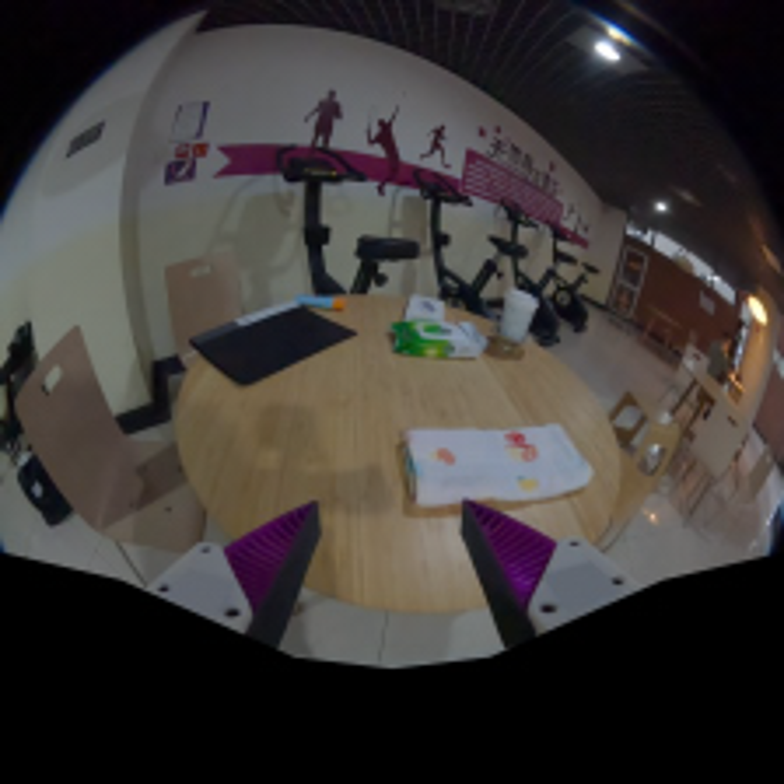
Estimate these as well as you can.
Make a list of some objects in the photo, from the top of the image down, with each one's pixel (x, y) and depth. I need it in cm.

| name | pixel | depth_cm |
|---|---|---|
| black exercise bike | [313, 169] | 131.2 |
| black exercise bike | [456, 292] | 223.7 |
| wooden chair | [204, 295] | 115.0 |
| black exercise bike | [565, 299] | 392.7 |
| white cup | [519, 309] | 69.6 |
| black exercise bike | [544, 323] | 306.4 |
| green wipes package | [411, 337] | 66.6 |
| black mouse pad | [264, 348] | 58.6 |
| wooden chair | [624, 435] | 177.2 |
| folded white towel | [526, 463] | 40.5 |

